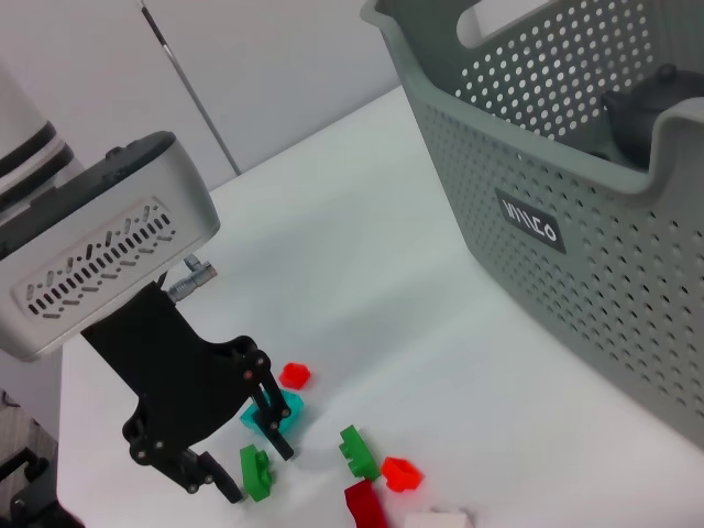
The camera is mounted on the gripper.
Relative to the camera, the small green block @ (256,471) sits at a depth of 39.4 cm.
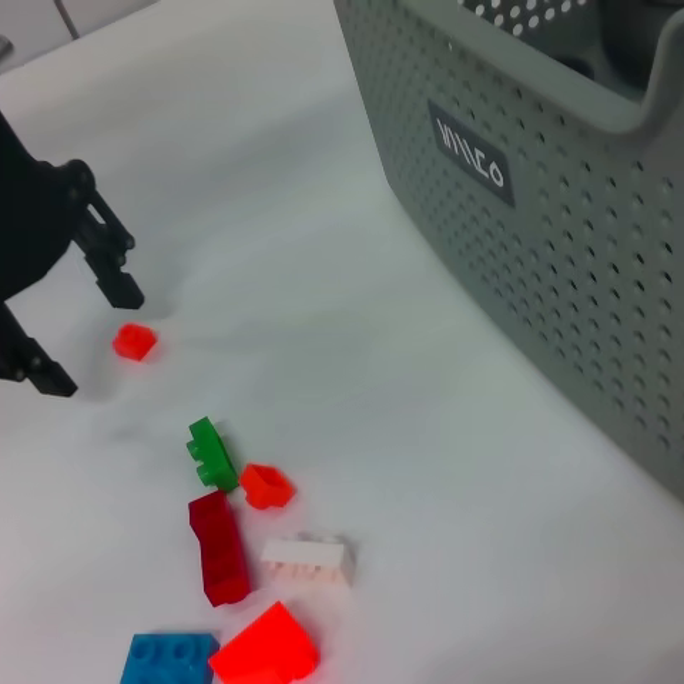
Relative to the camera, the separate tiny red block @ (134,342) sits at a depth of 42.4 cm.
